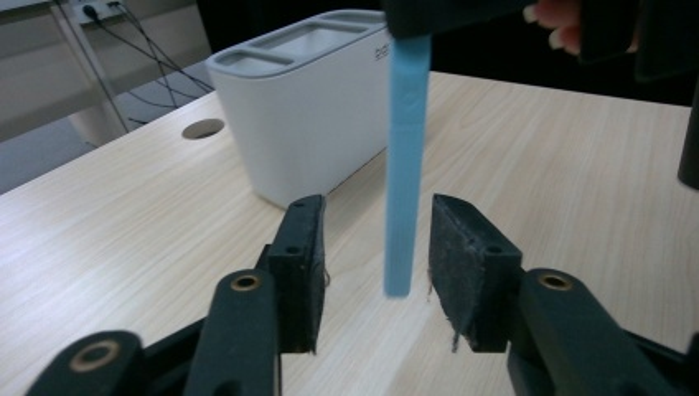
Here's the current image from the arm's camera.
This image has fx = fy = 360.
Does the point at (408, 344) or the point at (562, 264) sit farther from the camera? the point at (562, 264)
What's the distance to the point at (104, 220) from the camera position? 11.8 inches
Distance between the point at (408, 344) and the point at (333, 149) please 5.9 inches
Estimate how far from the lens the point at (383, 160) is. 13.1 inches
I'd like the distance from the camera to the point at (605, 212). 10.2 inches
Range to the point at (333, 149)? 10.9 inches
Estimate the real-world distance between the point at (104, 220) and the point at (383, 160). 9.7 inches
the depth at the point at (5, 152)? 72.8 inches
